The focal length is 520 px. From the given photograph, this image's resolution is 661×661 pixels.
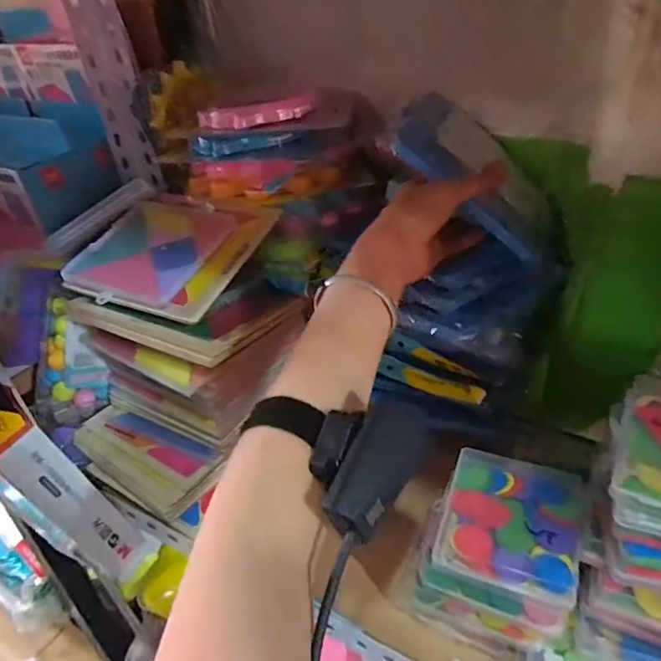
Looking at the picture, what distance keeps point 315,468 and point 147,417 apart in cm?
30.8

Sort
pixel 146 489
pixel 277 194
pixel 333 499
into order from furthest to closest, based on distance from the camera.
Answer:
pixel 277 194 > pixel 146 489 > pixel 333 499

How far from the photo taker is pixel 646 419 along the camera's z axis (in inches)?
11.85

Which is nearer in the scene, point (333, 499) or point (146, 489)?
point (333, 499)

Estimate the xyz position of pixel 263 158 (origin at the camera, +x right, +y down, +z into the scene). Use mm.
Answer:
(-66, -167, 506)

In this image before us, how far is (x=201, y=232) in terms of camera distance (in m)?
0.484

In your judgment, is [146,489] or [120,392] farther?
[120,392]

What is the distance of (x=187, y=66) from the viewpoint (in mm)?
597

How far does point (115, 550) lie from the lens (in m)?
0.471

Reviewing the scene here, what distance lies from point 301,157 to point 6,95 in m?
0.487

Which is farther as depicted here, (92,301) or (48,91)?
(48,91)

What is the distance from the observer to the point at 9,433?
1.352ft

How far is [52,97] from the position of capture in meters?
0.609

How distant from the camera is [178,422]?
496 mm

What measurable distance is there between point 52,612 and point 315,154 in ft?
2.266

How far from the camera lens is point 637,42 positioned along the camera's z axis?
0.358 meters

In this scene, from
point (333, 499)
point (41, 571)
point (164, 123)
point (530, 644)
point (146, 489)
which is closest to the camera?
point (333, 499)

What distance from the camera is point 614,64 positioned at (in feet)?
1.234

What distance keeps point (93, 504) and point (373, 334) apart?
302 millimetres

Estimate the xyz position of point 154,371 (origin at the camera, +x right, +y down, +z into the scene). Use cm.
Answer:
(-14.7, 3.4, 43.3)

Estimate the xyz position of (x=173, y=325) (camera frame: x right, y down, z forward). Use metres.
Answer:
(-0.126, -0.004, 0.419)

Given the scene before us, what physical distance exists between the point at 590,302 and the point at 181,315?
14.10 inches

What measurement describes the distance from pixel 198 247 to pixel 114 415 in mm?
201
